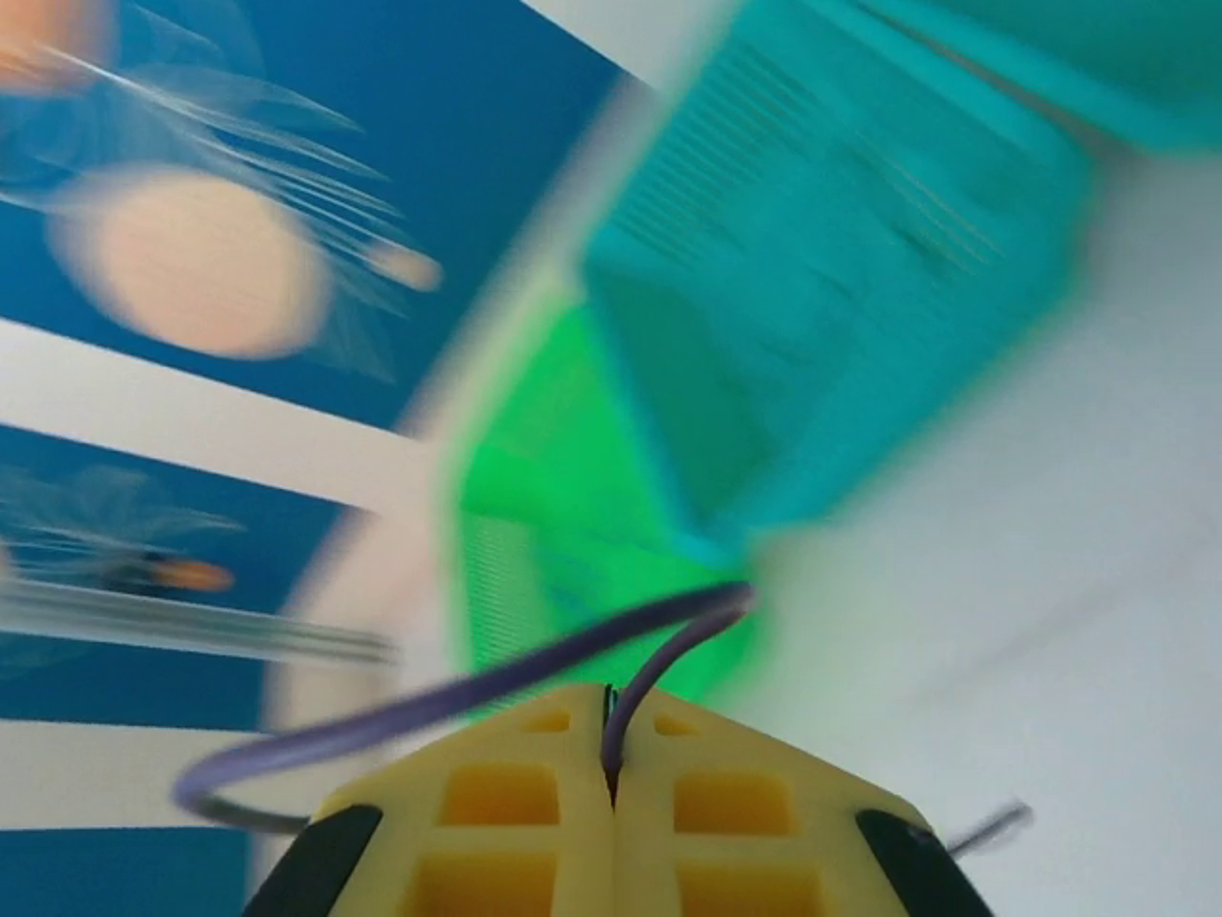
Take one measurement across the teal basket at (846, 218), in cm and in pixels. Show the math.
Actual size ≈ 25.8 cm
Edge pixels: (669, 500), (959, 67)
Size in the image = √((959 − 669)² + (500 − 67)²) = 521 px
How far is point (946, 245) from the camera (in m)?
0.445
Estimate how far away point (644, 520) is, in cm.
61.9
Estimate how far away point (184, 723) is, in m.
0.863
